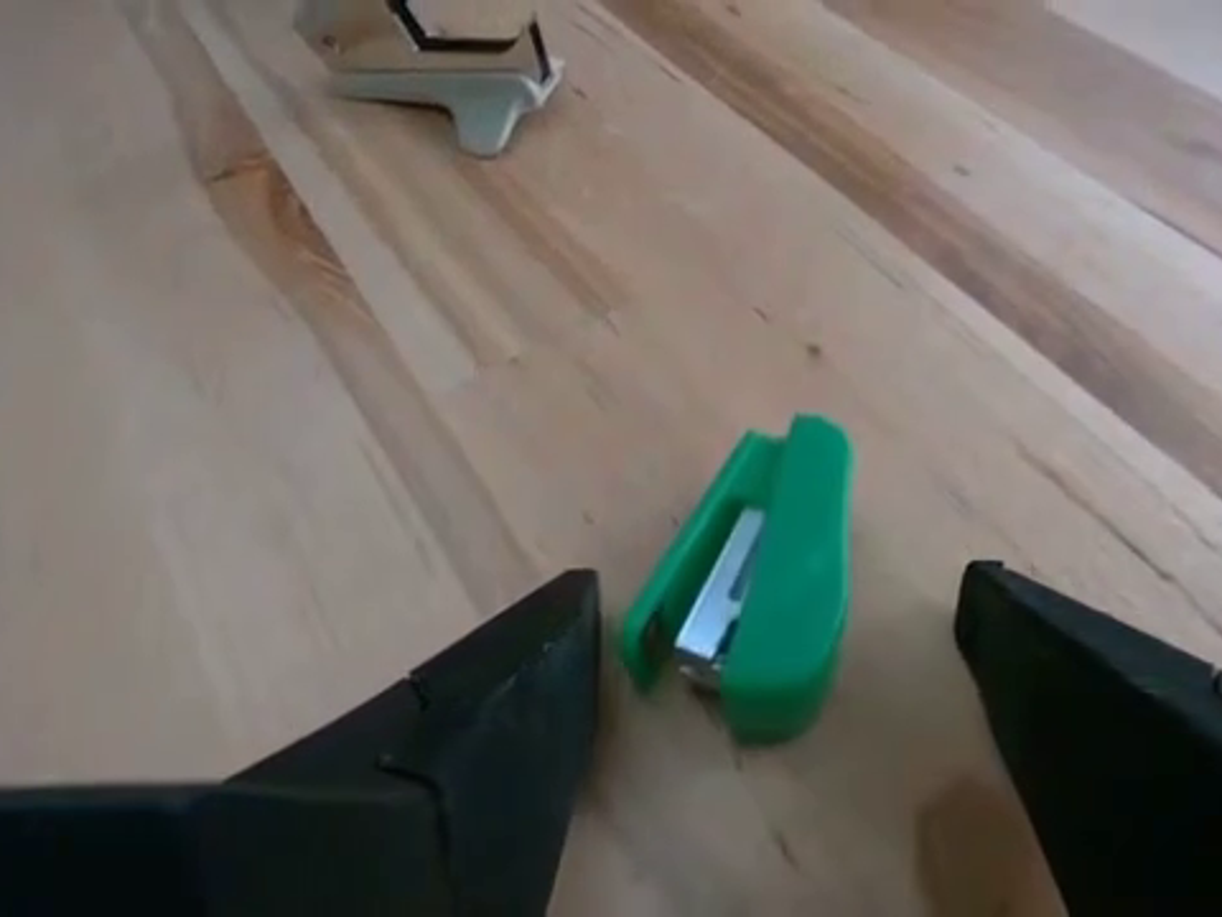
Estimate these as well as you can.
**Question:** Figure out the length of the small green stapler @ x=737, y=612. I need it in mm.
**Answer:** 34 millimeters

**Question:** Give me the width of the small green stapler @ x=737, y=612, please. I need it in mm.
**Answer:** 21 millimeters

